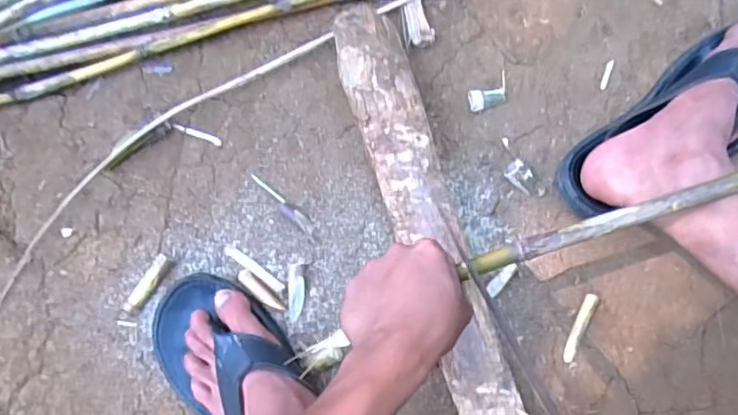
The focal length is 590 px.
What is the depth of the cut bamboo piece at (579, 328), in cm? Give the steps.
Edges: (594, 293), (564, 363)
Real size ≈ 7.6 cm
Size in pixels = √((594 - 564)² + (363 - 293)²) = 76 px
Depth = focal length · real size / size in pixels = 590 · 7.6 / 76 = 59.0 cm
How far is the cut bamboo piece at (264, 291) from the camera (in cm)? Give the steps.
Edges: (240, 271), (281, 311)
Real size ≈ 5.8 cm
Size in pixels = √((281 - 240)² + (311 - 271)²) = 57 px
Depth = focal length · real size / size in pixels = 590 · 5.8 / 57 = 60.0 cm
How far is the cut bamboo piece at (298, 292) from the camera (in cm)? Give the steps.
Edges: (295, 262), (296, 322)
Real size ≈ 5.9 cm
Size in pixels = √((296 - 295)² + (322 - 262)²) = 60 px
Depth = focal length · real size / size in pixels = 590 · 5.9 / 60 = 58.0 cm
